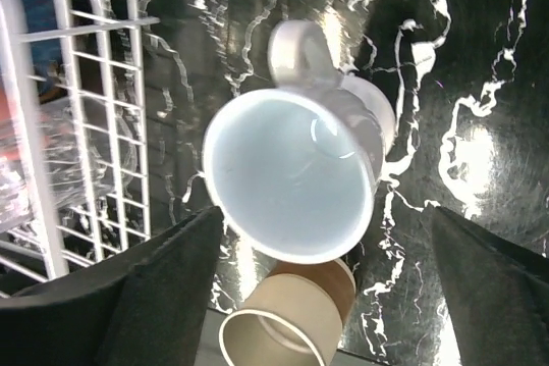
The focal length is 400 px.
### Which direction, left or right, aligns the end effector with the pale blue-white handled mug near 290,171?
Left, judging by the image.

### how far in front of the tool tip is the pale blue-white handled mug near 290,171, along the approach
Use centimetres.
About 6.6 cm.

